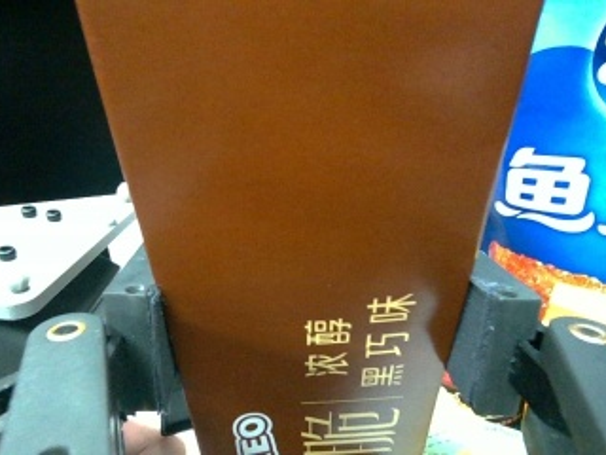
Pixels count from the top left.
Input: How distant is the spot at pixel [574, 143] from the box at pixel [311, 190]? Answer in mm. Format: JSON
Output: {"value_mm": 189}
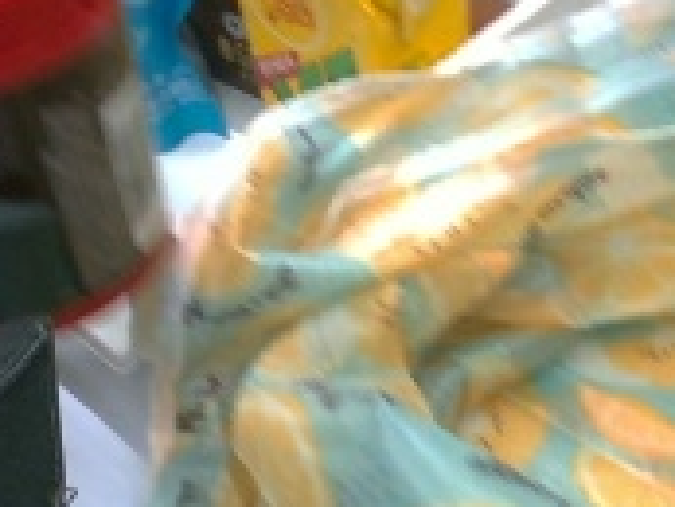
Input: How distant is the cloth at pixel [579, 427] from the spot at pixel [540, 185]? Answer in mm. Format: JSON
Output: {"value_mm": 77}
